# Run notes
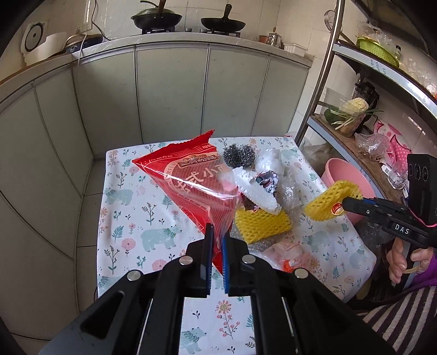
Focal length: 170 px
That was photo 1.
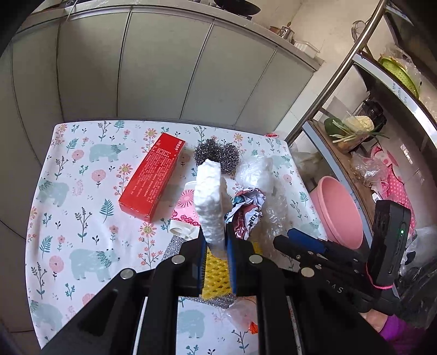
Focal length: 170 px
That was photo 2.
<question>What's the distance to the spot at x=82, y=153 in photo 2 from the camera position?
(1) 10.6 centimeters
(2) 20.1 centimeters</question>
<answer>(2) 20.1 centimeters</answer>
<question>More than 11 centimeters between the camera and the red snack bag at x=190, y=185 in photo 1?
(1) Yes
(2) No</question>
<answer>(1) Yes</answer>
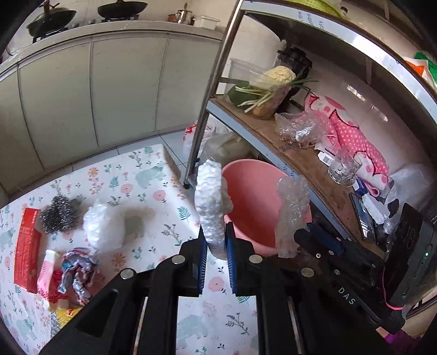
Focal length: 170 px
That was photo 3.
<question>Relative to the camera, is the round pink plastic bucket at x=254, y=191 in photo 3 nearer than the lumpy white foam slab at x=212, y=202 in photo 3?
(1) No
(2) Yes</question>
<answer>(1) No</answer>
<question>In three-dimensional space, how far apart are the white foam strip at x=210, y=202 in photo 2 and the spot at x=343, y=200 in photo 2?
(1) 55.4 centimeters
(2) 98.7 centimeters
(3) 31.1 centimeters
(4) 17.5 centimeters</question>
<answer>(1) 55.4 centimeters</answer>
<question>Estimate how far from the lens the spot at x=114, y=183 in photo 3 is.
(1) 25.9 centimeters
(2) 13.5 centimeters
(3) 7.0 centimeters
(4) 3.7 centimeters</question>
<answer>(1) 25.9 centimeters</answer>
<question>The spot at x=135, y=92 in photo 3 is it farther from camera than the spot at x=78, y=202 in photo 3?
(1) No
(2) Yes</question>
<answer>(2) Yes</answer>
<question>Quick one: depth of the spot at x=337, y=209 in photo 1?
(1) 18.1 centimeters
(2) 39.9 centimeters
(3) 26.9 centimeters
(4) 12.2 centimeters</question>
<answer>(1) 18.1 centimeters</answer>
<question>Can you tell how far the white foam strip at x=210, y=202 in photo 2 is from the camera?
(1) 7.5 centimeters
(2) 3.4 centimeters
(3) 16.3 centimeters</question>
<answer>(1) 7.5 centimeters</answer>
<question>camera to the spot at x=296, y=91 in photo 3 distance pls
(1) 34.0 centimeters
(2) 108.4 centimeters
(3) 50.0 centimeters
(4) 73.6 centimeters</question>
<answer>(3) 50.0 centimeters</answer>
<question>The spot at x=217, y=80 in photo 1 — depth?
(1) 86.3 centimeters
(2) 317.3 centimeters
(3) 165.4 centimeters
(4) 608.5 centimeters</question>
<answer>(1) 86.3 centimeters</answer>
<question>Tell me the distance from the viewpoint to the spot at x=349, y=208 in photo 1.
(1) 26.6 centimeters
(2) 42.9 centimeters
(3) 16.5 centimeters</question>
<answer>(3) 16.5 centimeters</answer>
